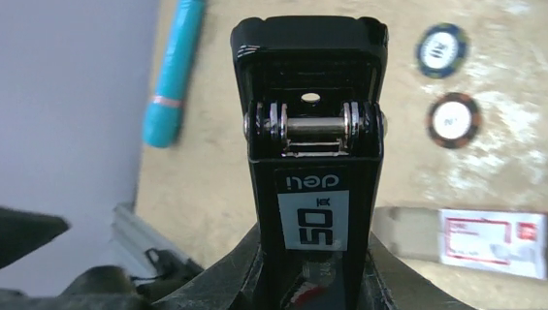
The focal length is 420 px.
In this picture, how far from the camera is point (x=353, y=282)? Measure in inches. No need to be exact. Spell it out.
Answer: Four inches
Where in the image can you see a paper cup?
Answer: No paper cup visible
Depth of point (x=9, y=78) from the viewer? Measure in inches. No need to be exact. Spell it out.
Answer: Twenty-five inches
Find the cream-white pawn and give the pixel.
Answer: Not found
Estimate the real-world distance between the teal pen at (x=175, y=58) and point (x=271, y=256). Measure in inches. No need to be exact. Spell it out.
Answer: Twenty inches
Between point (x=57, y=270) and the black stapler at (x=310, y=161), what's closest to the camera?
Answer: The black stapler at (x=310, y=161)
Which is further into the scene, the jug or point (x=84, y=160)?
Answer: Not in frame
